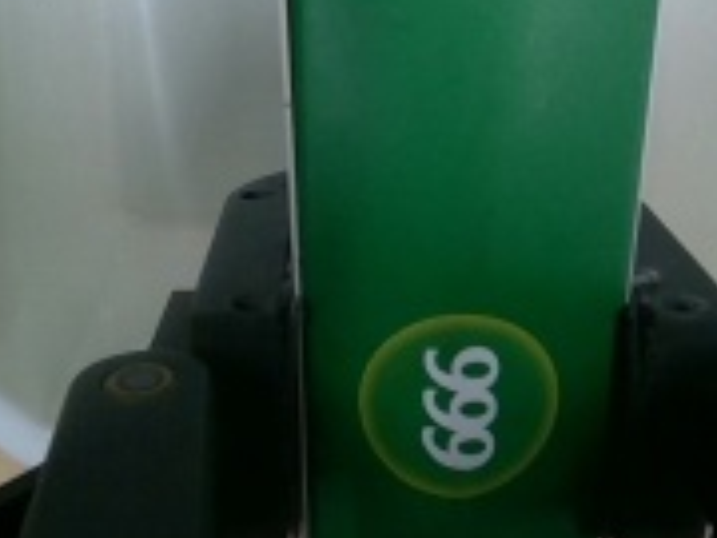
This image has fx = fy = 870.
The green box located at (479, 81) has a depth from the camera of 7 cm.
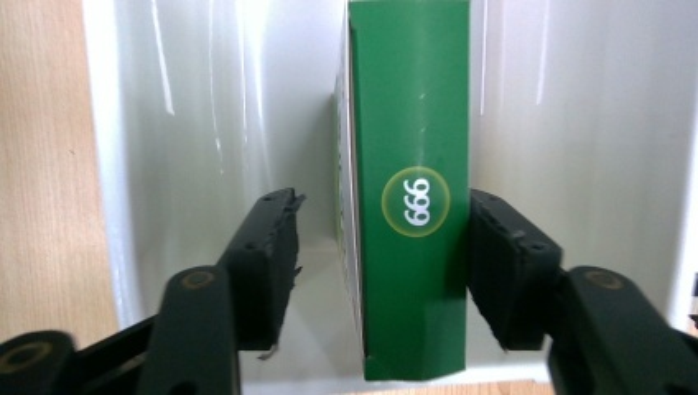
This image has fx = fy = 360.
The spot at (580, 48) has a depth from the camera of 23 cm.
